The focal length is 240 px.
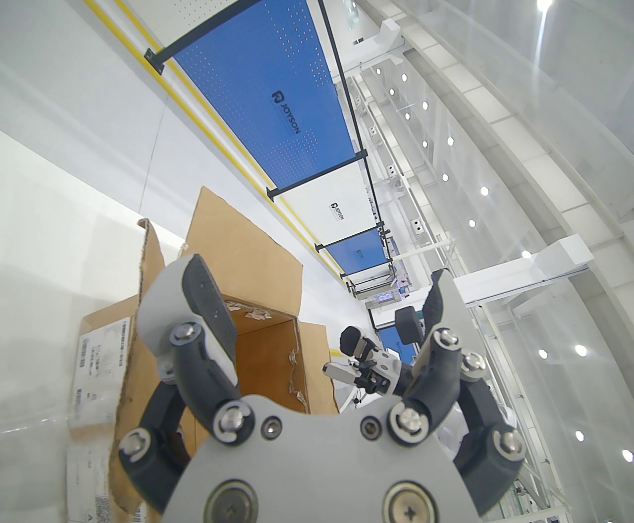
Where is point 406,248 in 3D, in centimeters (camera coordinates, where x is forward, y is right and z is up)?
(720.9, 256.4, 38.6)

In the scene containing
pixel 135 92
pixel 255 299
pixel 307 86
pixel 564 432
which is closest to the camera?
pixel 255 299

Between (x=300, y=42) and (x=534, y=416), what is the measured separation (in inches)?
340.74

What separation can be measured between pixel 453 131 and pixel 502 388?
729.8 cm

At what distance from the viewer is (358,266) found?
4579 mm

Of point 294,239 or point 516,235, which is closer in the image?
point 294,239

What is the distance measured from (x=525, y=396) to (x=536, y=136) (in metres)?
6.376

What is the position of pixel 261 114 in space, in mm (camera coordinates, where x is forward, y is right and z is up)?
(1924, -502, 1219)

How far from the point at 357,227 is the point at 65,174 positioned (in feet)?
10.747

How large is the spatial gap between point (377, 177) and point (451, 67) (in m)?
3.524

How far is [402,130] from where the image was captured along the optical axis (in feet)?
25.795

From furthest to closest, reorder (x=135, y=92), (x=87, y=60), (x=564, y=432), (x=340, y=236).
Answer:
(x=564, y=432) → (x=340, y=236) → (x=135, y=92) → (x=87, y=60)

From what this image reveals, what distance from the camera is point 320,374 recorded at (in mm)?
524

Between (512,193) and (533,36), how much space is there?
3.344 metres

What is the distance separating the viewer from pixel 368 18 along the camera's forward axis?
690.2 cm

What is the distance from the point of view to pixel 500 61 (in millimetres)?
5196

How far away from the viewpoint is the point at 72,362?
25.7 cm

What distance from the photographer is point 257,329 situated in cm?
51.6

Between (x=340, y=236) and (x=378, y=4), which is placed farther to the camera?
(x=378, y=4)

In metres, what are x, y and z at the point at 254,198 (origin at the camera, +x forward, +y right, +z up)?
(2.318, -0.661, 0.619)

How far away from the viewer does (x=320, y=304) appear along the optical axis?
3.217 meters

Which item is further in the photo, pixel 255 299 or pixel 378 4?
pixel 378 4

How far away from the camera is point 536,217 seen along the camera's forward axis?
17.612ft
